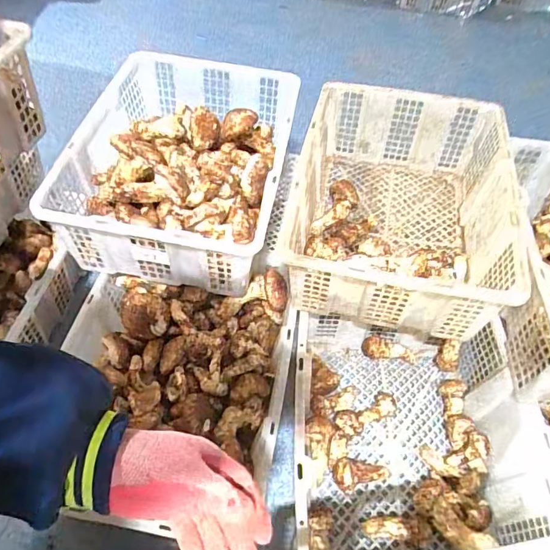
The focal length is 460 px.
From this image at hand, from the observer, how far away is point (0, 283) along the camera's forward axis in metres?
0.804

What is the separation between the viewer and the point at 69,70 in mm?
1436

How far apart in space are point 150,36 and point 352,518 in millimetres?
2065

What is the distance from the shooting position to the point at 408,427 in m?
0.815

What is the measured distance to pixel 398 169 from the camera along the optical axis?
0.992 m

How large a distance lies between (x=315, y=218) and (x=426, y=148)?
0.290m

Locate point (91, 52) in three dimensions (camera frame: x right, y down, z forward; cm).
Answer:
(-59.0, -71.7, 147.2)

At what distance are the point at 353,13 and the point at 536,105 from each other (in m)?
0.821

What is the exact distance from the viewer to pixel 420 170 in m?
0.990

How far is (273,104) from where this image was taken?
37.67 inches

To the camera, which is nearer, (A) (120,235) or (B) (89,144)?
(A) (120,235)

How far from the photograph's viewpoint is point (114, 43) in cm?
151.3

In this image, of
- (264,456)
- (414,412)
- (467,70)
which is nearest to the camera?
(264,456)

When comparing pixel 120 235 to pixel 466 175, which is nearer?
pixel 120 235

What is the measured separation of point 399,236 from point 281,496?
20.47 inches

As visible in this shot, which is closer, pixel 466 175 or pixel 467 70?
pixel 466 175

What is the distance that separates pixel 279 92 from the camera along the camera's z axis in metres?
0.943

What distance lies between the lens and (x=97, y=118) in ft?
2.818

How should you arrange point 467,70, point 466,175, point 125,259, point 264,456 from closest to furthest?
point 264,456 → point 125,259 → point 466,175 → point 467,70

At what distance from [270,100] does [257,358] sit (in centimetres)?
53.5

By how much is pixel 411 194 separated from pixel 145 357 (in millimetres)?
617

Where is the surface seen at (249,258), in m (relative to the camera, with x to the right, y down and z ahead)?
(-0.038, -0.024, 0.680)

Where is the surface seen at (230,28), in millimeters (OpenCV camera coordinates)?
(-172, -955, 1772)
